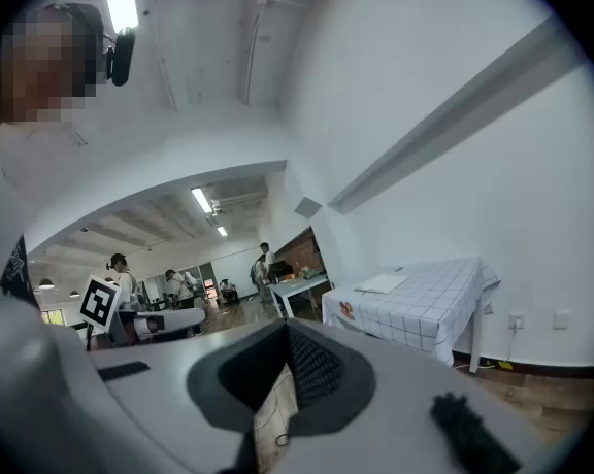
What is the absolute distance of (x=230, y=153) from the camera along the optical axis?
4.802 feet

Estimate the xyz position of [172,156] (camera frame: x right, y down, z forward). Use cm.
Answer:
(-132.0, -88.6, 127.9)

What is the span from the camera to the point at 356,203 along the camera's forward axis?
4.399 feet

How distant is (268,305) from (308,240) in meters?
2.584

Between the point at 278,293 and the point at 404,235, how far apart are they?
4.580ft

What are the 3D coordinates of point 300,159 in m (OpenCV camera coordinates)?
(0.045, -0.854, 1.607)

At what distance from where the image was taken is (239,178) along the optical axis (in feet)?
10.826

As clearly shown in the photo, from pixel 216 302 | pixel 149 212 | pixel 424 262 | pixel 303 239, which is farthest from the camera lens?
pixel 216 302

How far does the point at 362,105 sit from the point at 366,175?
1.598 feet

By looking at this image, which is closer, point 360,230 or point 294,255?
point 360,230

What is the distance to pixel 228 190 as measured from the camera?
11.671 feet

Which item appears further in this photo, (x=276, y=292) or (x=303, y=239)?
(x=303, y=239)

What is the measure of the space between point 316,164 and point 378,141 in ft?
2.470

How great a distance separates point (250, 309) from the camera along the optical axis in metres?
4.118

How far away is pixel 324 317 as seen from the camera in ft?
3.312

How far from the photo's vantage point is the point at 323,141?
49.53 inches

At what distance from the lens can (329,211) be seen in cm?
152.1

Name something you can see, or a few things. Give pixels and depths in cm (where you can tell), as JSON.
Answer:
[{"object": "table", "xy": [427, 313]}, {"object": "notebook", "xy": [382, 283], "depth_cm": 82.3}]
